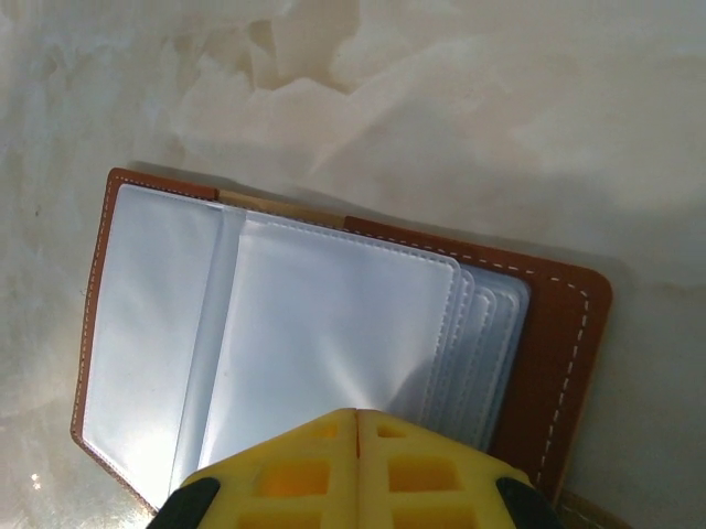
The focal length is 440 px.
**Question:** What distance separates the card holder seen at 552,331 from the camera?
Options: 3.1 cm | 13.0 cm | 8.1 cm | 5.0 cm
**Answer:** 8.1 cm

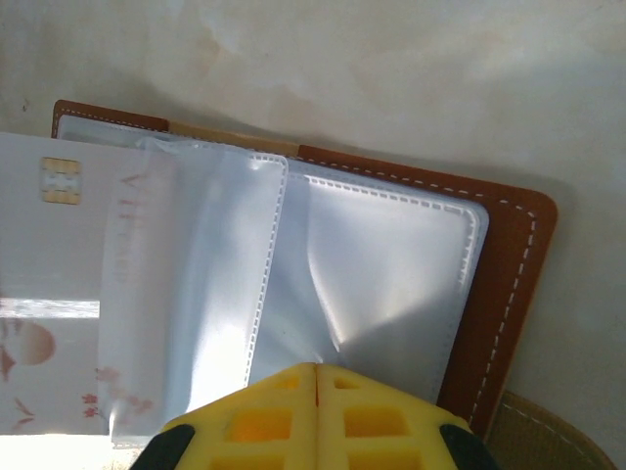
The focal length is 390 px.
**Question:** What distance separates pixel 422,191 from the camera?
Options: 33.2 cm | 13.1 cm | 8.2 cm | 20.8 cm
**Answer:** 8.2 cm

